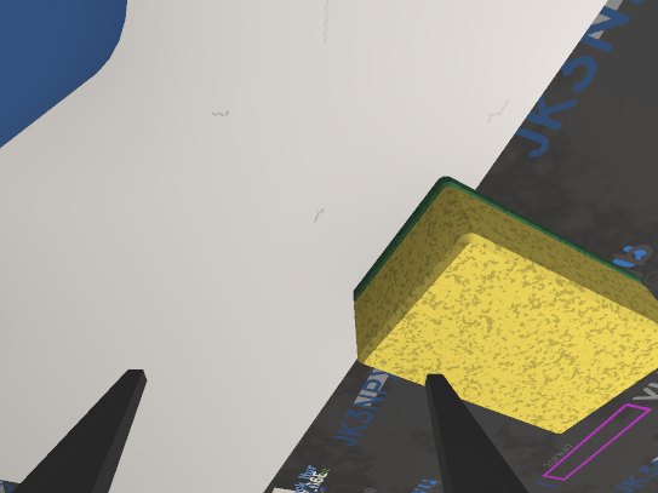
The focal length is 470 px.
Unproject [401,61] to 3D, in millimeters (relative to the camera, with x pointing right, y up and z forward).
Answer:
(21, 52, 134)

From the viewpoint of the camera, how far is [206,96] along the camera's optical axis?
140mm

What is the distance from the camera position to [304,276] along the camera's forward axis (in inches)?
7.12

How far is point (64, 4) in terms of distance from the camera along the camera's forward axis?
9.3 cm

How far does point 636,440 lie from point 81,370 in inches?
11.14

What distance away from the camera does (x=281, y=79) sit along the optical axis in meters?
0.137

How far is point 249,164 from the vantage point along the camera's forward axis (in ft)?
0.501

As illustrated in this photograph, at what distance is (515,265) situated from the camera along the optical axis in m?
0.132

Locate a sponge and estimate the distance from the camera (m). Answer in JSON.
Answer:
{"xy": [508, 311], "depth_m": 0.143}

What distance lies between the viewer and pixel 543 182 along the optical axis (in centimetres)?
15.9

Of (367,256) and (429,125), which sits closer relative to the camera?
(429,125)

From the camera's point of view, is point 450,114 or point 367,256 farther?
point 367,256

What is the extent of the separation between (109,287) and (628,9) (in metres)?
0.192

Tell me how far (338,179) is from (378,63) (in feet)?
0.126

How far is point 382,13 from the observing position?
0.417ft

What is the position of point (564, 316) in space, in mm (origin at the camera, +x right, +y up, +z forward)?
(72, -21, 144)

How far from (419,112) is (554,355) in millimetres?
90
